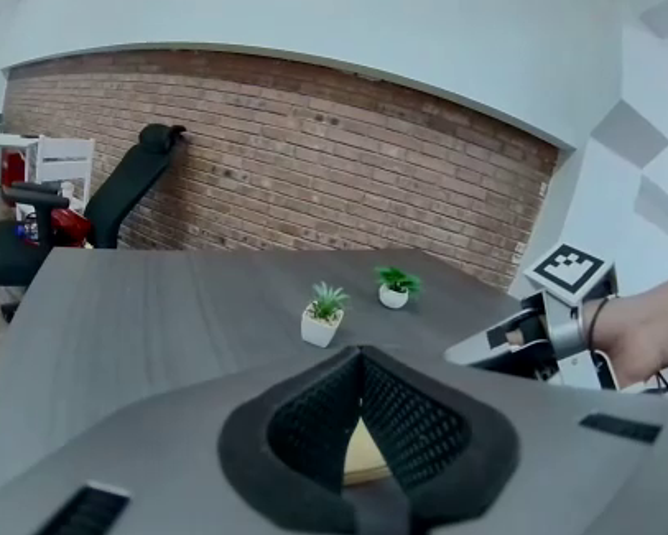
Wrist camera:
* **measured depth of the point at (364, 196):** 106 cm.
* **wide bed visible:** False.
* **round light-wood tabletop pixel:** No round light-wood tabletop in view.
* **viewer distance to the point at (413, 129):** 92 cm.
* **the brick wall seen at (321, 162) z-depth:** 104 cm.
